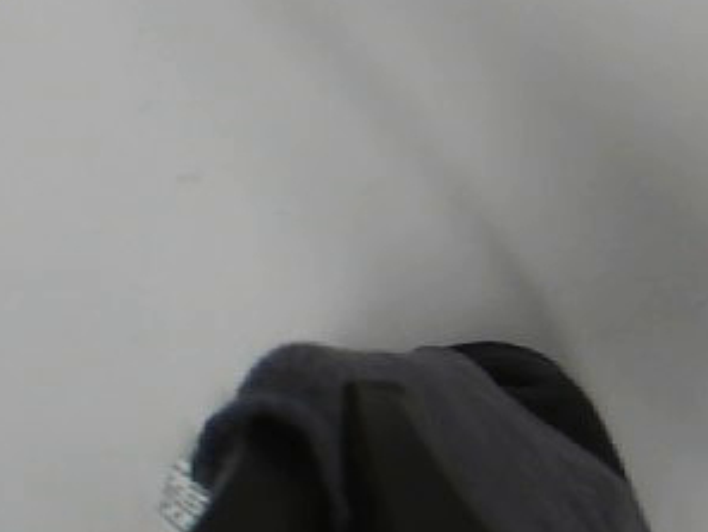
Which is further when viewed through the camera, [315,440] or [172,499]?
[172,499]

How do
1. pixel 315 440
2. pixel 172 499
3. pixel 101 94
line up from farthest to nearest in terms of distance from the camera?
pixel 101 94
pixel 172 499
pixel 315 440

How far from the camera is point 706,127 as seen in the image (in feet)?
1.385

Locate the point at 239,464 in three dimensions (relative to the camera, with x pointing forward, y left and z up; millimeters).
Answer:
(100, 10, -16)

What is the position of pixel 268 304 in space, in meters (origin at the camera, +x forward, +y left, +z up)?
(0.438, 0.032, -0.014)

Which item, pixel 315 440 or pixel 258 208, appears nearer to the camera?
pixel 315 440

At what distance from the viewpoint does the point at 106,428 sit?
0.439 meters

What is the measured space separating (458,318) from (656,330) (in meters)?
0.068

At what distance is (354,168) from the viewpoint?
0.444 meters

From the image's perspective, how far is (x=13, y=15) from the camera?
488 mm

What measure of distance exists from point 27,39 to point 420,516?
432 mm

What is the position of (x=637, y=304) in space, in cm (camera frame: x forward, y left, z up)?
(41.3, -9.8, -1.3)

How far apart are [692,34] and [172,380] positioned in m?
0.230

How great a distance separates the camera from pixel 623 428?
40.6 centimetres

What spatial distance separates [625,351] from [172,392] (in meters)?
0.163

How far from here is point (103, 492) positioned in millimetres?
434

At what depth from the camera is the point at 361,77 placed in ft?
1.481

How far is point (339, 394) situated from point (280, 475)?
19 mm

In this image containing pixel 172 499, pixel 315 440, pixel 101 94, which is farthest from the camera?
pixel 101 94

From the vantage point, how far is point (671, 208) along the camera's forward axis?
1.372ft

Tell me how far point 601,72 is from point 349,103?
9.5cm

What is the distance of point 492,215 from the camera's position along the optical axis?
0.430m

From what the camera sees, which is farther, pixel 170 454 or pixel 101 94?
pixel 101 94
